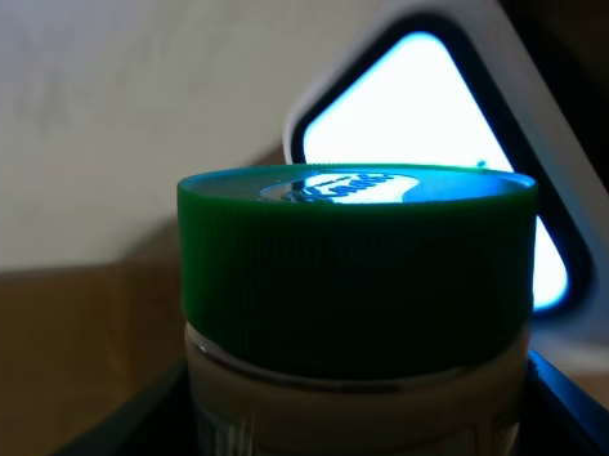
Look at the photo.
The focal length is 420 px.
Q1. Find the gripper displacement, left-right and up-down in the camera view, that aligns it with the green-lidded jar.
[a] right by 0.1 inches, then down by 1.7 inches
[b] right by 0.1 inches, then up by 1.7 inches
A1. b

